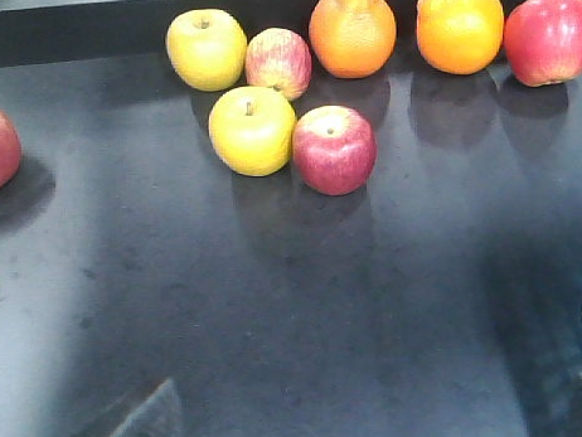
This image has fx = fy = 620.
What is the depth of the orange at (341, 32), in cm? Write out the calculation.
True size: about 9.0 cm
Opposite edges: (309, 32), (396, 32)
Size in pixels = 396 - 309 = 87 px
Depth = focal length * true size / size in pixels = 620 * 9.0 / 87 = 64.1 cm
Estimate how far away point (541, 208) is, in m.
0.585
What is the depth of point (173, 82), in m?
0.682
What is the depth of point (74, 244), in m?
0.556
